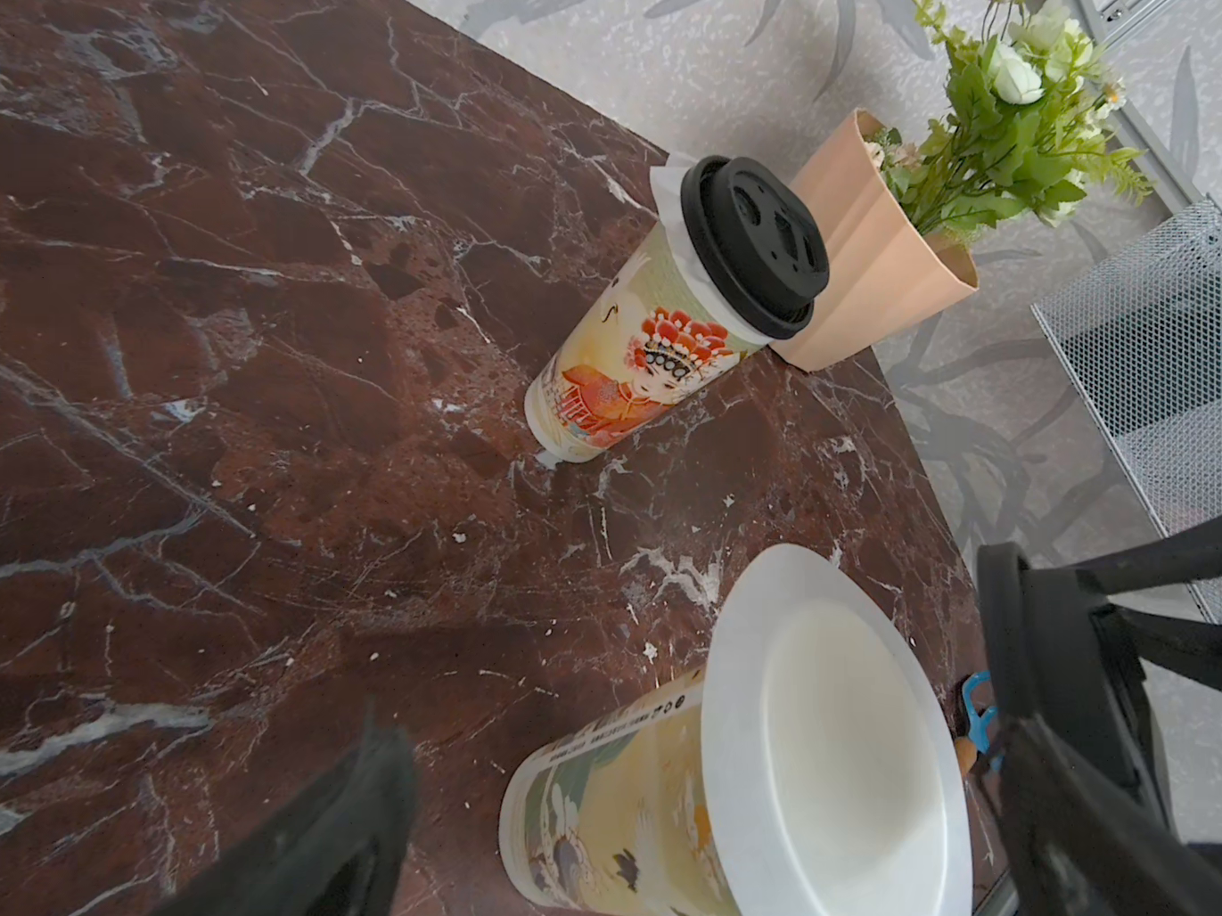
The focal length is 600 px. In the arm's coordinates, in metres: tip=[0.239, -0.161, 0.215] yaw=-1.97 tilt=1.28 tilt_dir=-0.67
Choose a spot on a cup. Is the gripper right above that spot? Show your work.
Cup: pixel (725, 273)
Spot straight below the gripper: (305, 875)
Error right in the image ≈ 0.043 m
Error up in the image ≈ 0.188 m
Image right, in the arm's axes = (cos(yaw), sin(yaw)) = (cos(-1.97), sin(-1.97)) = (-0.389, -0.921)
Image up, in the arm's axes = (-sin(yaw), cos(yaw)) = (0.921, -0.389)
Move = error right × image right + error up × image up = 0.043 × (-0.389, -0.921) + 0.188 × (0.921, -0.389) = (0.156, -0.113) m
Target = tip + move = (0.239, -0.161) + (0.156, -0.113) = (0.395, -0.274) m
Length of the move = √(0.156² + (-0.113)²) = 0.193 m
Lined up (within 0.02 m)? 0.193 ≥ 0.02, so no
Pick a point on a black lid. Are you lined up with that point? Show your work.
Black lid: pixel (749, 222)
Spot straight below the gripper: (305, 875)
Error right in the image ≈ 0.044 m
Error up in the image ≈ 0.207 m
Image right, in the arm's axes = (cos(yaw), sin(yaw)) = (cos(-1.97), sin(-1.97)) = (-0.389, -0.921)
Image up, in the arm's axes = (-sin(yaw), cos(yaw)) = (0.921, -0.389)
Move = error right × image right + error up × image up = 0.044 × (-0.389, -0.921) + 0.207 × (0.921, -0.389) = (0.174, -0.121) m
Target = tip + move = (0.239, -0.161) + (0.174, -0.121) = (0.413, -0.282) m
Length of the move = √(0.174² + (-0.121)²) = 0.212 m
Lined up (within 0.02 m)? 0.212 ≥ 0.02, so no
